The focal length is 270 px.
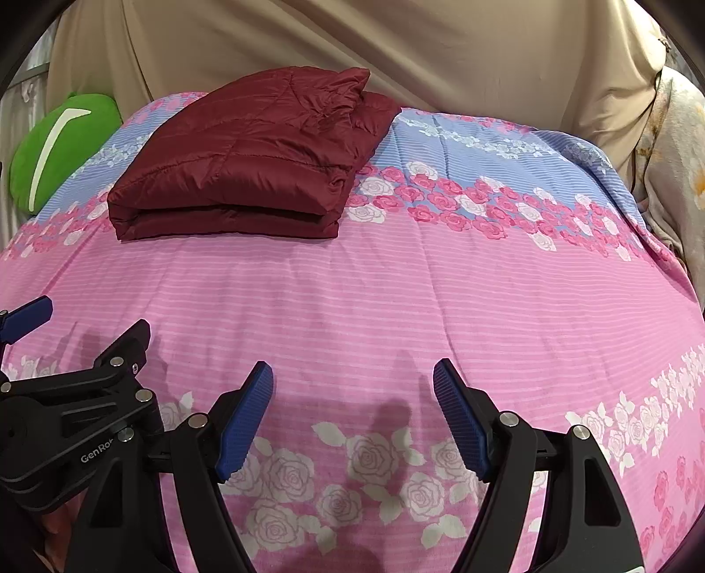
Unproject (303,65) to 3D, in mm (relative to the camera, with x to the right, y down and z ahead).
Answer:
(-92, -438, 375)

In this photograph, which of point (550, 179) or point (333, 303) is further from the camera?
point (550, 179)

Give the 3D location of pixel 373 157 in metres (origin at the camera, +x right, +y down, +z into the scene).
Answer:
(0.027, -0.174, 0.313)

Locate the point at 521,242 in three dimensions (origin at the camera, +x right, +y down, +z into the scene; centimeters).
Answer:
(17.3, -5.4, 23.5)

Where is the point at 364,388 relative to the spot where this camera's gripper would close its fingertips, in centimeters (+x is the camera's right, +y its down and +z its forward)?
(0.5, 1.0, 0.2)

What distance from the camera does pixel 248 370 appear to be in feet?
0.43

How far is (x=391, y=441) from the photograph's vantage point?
0.11 m

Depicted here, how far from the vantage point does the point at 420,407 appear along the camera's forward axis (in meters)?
0.13

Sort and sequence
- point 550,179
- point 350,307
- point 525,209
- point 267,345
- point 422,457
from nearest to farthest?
point 422,457 → point 267,345 → point 350,307 → point 525,209 → point 550,179

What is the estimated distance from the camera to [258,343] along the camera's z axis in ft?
0.47

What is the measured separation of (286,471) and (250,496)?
0.02m

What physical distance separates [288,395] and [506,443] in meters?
0.10

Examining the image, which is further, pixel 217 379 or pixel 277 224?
pixel 277 224

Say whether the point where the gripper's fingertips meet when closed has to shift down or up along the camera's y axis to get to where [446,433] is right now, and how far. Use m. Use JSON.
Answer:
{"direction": "down", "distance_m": 0.031}

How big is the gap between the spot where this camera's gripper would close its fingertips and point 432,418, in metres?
0.05

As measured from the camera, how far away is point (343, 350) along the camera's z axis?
0.477 feet

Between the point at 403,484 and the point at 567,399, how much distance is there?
0.399 feet

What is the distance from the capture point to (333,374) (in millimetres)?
135

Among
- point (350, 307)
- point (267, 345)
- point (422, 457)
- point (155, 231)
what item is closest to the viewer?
point (422, 457)

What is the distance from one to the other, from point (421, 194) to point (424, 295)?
14.7 centimetres

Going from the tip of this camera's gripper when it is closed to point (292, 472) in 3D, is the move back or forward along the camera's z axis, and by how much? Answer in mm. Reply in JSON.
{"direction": "back", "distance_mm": 28}

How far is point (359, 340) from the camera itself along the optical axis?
151 mm

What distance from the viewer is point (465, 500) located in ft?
0.31

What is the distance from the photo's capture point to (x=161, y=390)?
0.379ft

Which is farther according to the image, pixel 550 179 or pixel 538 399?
pixel 550 179

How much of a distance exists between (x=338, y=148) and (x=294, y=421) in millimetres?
184

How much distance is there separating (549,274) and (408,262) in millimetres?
144
